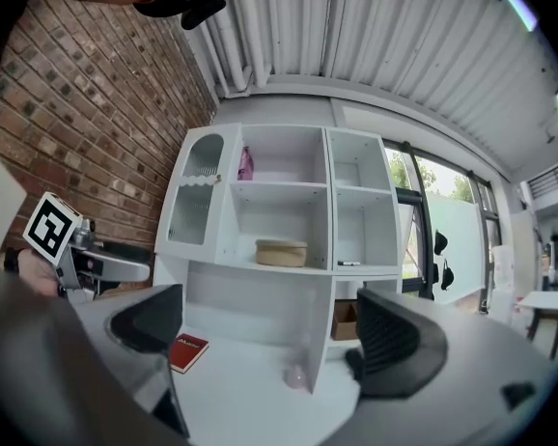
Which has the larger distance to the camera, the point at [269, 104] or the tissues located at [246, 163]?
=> I'd go with the point at [269, 104].
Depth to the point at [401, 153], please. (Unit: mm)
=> The point at [401, 153] sits about 1383 mm away.
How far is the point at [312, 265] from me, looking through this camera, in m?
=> Looks like 0.633 m.
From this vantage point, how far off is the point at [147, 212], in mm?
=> 546 mm or so.
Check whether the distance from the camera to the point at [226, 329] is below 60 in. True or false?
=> True.
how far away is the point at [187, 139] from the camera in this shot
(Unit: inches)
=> Estimated at 23.3 in.
